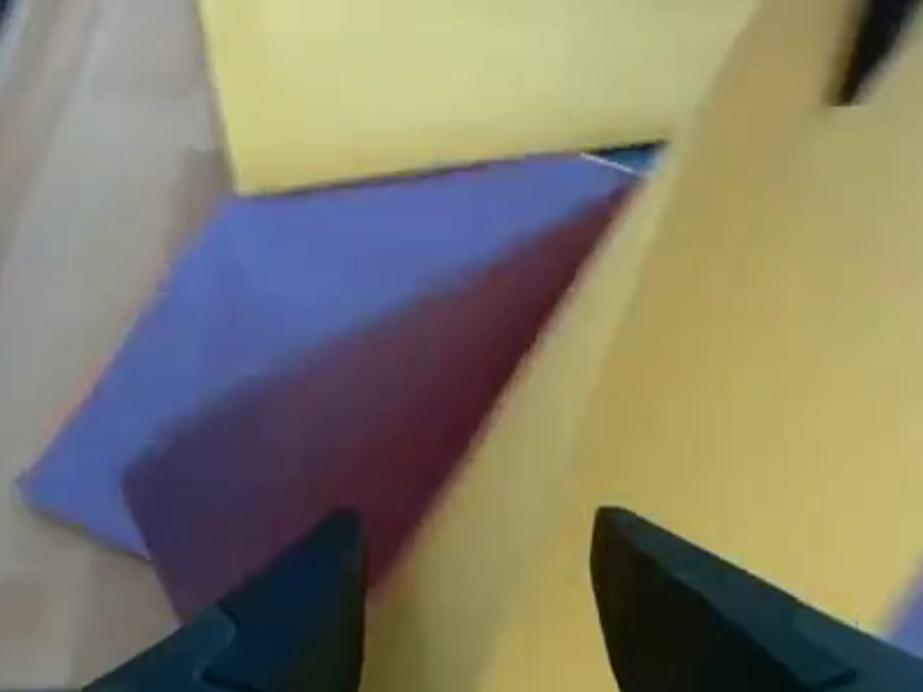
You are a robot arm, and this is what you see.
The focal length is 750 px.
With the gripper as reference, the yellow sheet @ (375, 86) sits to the left.
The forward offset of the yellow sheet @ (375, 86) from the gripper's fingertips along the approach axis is 11.2 in.
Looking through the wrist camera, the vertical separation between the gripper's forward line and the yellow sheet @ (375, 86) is 3.3 in up.
